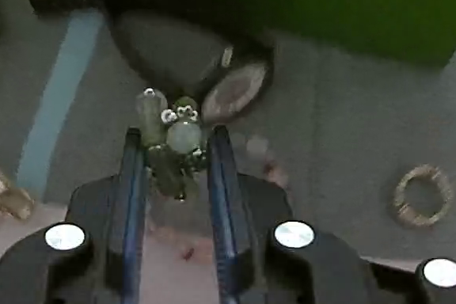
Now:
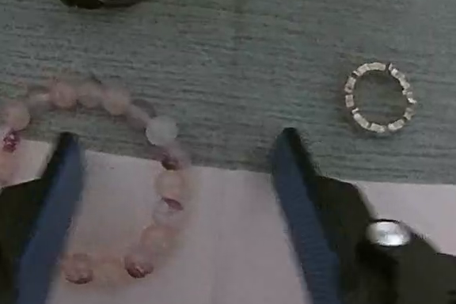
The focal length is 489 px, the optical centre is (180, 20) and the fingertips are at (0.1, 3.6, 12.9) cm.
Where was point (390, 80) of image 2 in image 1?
[434, 181]
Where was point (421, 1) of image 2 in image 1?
out of view
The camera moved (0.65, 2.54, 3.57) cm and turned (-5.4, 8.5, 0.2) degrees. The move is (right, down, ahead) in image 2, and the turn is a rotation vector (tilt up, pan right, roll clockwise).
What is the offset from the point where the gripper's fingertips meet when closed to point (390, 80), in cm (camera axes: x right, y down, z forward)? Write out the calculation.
In image 1: (434, 181)
Lens distortion: too large to triangulate
Depth ≈ 13.6 cm
Right of the camera ≈ 6.3 cm
Down from the camera ≈ 1.8 cm
Offset = (right, down, depth) − fingertips = (6.3, 1.8, 13.6) − (0.1, 3.6, 12.9) = (6.2, -1.8, 0.7) cm
Is that point where the fingertips would close? no
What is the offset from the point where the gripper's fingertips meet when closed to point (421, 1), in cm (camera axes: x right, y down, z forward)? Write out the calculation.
In image 1: out of view, so can't triangulate
Depth ≈ 14.8 cm
Right of the camera ≈ 8.0 cm
Down from the camera ≈ -0.6 cm
Offset = (right, down, depth) − fingertips = (8.0, -0.6, 14.8) − (0.1, 3.6, 12.9) = (7.9, -4.2, 1.9) cm
Is that point where the fingertips would close? no
